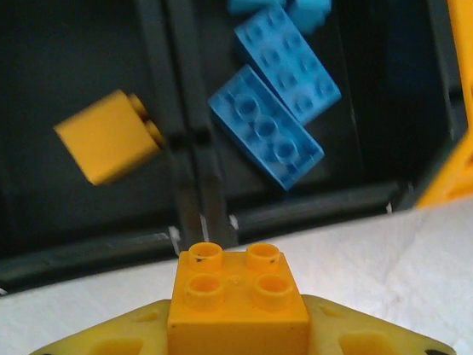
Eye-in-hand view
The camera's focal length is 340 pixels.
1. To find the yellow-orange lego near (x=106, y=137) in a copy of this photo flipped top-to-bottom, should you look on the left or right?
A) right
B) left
B
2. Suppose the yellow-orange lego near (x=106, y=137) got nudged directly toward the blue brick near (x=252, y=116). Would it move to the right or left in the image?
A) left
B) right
B
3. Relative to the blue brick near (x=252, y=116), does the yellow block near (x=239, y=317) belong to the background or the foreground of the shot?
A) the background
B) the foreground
B
